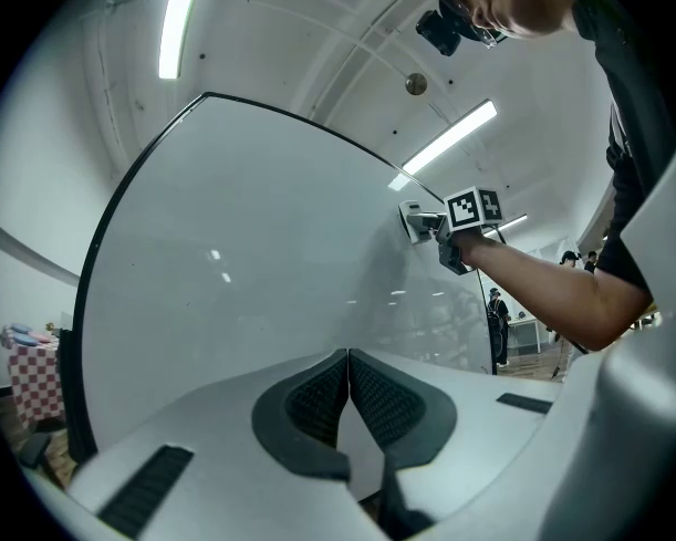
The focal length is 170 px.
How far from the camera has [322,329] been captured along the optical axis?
0.791 feet

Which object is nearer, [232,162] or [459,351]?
[232,162]

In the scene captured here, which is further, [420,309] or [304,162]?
[420,309]

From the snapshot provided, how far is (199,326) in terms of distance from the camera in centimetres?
16.3

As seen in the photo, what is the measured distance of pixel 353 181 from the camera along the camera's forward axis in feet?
1.270

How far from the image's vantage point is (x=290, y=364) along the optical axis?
0.666 ft

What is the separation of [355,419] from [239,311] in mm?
247

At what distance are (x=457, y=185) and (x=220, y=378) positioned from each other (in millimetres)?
4122

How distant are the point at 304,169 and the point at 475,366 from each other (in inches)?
33.11

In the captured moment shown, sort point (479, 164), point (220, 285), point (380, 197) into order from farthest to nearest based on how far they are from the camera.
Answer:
point (479, 164) → point (380, 197) → point (220, 285)

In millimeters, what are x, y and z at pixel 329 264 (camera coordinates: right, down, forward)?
(-15, -9, 280)

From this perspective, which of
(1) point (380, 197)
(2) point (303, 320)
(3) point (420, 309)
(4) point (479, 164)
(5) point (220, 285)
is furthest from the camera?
(4) point (479, 164)

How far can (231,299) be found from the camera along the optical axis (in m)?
0.192

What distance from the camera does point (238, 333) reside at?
184 mm

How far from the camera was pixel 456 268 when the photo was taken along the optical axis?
293mm

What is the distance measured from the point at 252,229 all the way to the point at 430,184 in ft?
11.969

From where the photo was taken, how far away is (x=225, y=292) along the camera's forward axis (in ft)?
0.624

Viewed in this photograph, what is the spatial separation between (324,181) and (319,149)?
116 mm

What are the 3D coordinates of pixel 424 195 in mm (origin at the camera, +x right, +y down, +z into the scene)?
(356, -313, 608)

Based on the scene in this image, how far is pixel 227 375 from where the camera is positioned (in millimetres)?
161

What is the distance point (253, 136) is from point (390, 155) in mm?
2752

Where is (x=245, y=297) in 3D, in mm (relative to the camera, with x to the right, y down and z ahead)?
(-121, 35, 201)

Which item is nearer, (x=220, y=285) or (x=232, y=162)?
(x=220, y=285)
